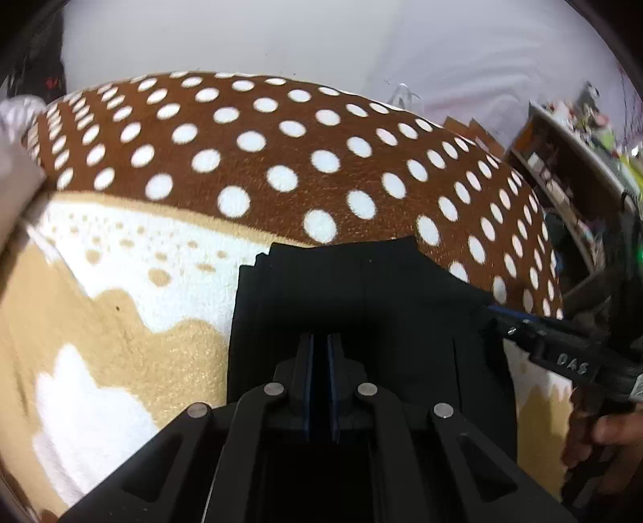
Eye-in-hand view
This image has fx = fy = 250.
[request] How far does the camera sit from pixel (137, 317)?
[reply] 122 millimeters
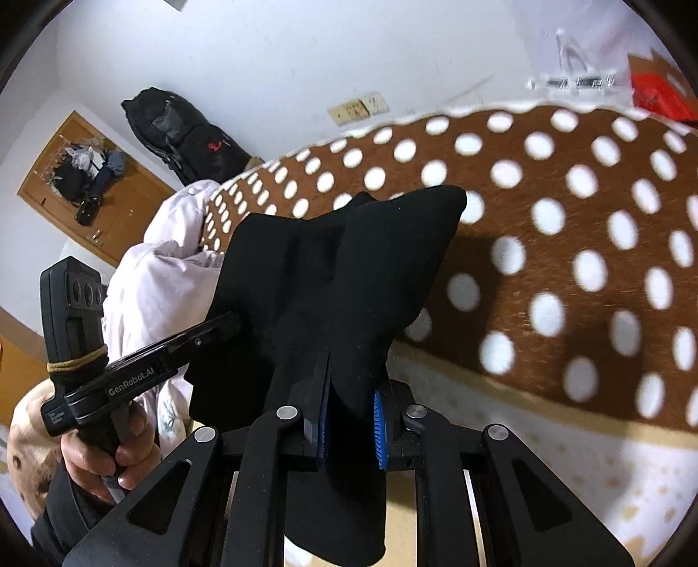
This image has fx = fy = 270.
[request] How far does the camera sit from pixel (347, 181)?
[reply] 275 millimeters
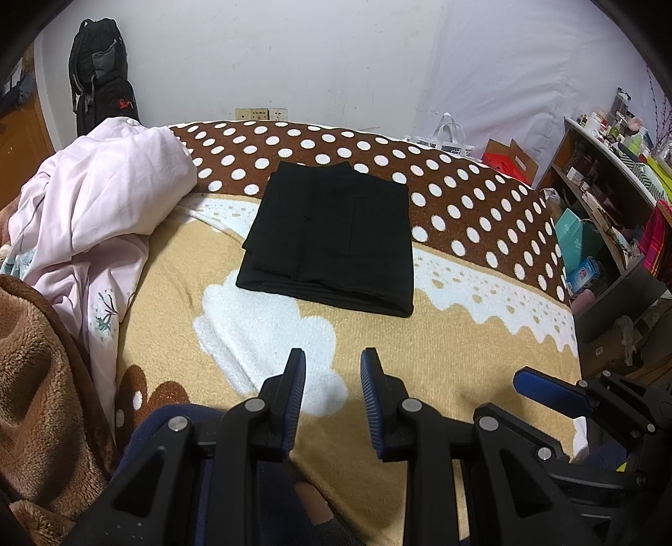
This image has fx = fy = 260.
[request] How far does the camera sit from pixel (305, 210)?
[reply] 325 millimeters
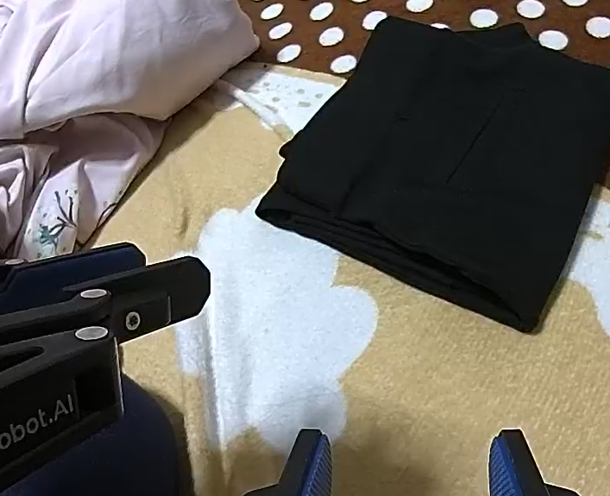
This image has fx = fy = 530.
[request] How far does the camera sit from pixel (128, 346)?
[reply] 354 millimeters
